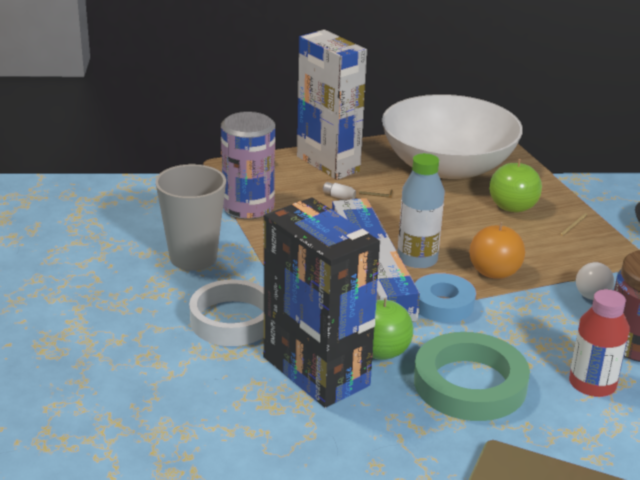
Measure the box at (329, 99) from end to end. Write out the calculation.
Real span ≈ 18.8 cm
Edge pixels: (326, 173), (333, 34)
Span in the image = √((333 − 326)² + (173 − 34)²) = 139 px
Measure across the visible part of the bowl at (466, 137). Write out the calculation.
Real span ≈ 18.8 cm
Edge pixels: (386, 137), (520, 137)
Span in the image = 520 − 386 = 134 px
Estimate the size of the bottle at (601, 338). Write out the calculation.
Real span ≈ 11.1 cm
Edge pixels: (590, 395), (611, 290)
Span in the image = √((611 − 590)² + (395 − 290)²) = 107 px
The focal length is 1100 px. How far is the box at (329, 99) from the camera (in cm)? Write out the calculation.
Depth = focal length × real span ÷ span in the image = 1100 × 18.8 ÷ 139 = 148.8 cm
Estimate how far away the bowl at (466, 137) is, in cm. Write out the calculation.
Depth = focal length × real span ÷ span in the image = 1100 × 18.8 ÷ 134 = 154.3 cm
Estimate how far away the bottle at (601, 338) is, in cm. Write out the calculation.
Depth = focal length × real span ÷ span in the image = 1100 × 11.1 ÷ 107 = 114.1 cm
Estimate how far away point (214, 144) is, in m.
3.16
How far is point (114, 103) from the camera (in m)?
3.37
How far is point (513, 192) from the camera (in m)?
1.39
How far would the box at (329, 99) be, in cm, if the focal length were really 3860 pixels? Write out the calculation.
Depth = focal length × real span ÷ span in the image = 3860 × 18.8 ÷ 139 = 522.1 cm
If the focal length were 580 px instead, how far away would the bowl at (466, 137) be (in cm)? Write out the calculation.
Depth = focal length × real span ÷ span in the image = 580 × 18.8 ÷ 134 = 81.4 cm
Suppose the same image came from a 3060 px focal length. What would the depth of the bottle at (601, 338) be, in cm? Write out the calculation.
Depth = focal length × real span ÷ span in the image = 3060 × 11.1 ÷ 107 = 317.4 cm
